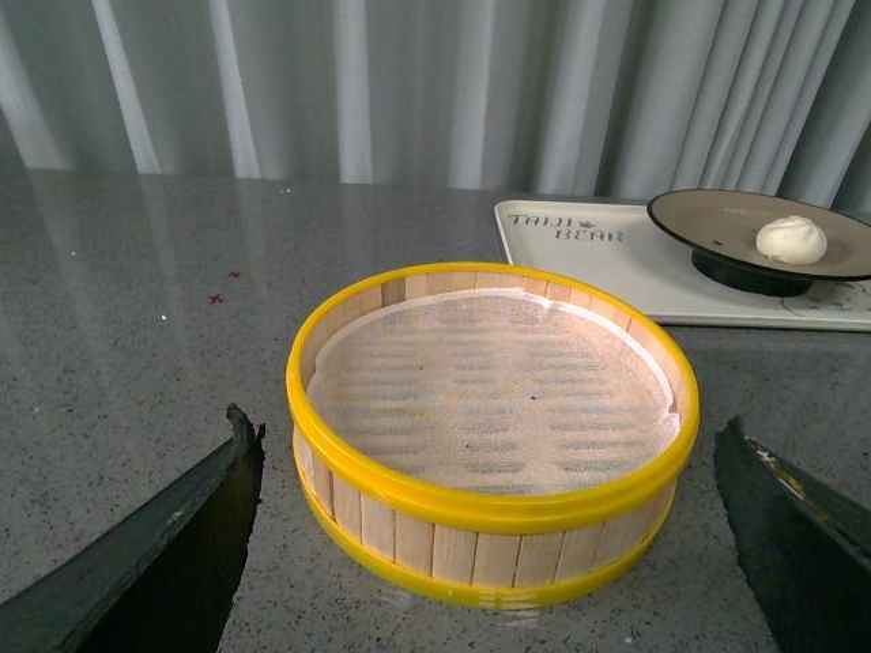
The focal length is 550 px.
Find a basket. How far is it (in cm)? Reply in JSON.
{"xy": [464, 538], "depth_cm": 21.6}
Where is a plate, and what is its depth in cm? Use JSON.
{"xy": [717, 223], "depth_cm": 58.3}
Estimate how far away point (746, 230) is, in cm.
57.3
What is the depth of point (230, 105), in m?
0.69
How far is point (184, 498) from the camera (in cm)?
7.7
